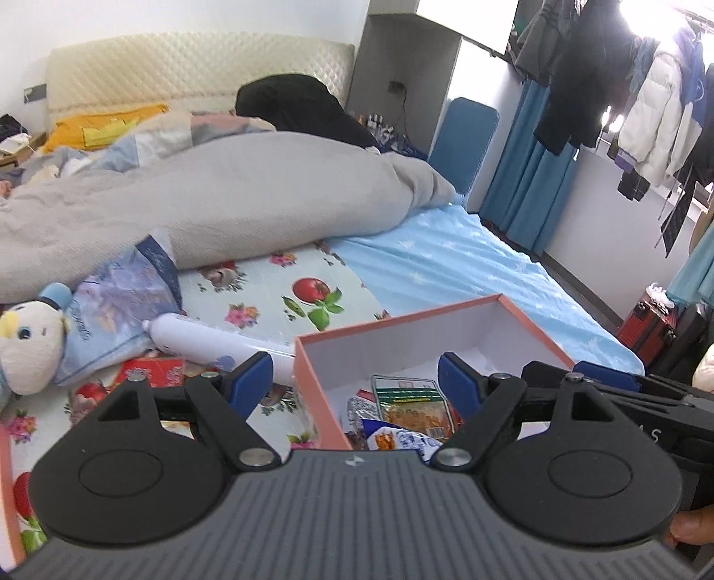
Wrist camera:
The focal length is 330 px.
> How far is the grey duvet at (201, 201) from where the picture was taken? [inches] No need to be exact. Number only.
24
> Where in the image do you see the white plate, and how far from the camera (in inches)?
Can't see any white plate
